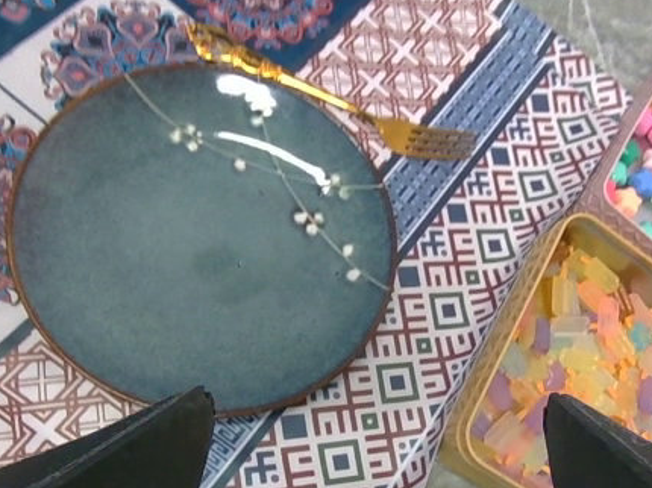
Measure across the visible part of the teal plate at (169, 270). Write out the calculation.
Actual span ≈ 21.0 cm
Edges: (11, 209), (395, 267)
Span in pixels = √((395 - 11)² + (267 - 209)²) = 388 px
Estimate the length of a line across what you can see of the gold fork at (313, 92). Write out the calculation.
Actual span ≈ 19.8 cm
Edges: (191, 42), (467, 156)
Span in pixels = √((467 - 191)² + (156 - 42)²) = 299 px
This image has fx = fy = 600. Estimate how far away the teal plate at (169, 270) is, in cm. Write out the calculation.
Distance = focal length · actual span / span in pixels = 600 · 21.0 / 388 = 32.5 cm
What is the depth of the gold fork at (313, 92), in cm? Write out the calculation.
Distance = focal length · actual span / span in pixels = 600 · 19.8 / 299 = 39.7 cm
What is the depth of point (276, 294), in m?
0.356
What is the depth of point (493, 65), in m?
0.452
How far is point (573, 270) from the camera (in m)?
0.419
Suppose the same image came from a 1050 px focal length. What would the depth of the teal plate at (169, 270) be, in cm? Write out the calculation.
Distance = focal length · actual span / span in pixels = 1050 · 21.0 / 388 = 56.8 cm
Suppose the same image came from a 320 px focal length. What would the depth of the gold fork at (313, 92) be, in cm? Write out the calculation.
Distance = focal length · actual span / span in pixels = 320 · 19.8 / 299 = 21.2 cm
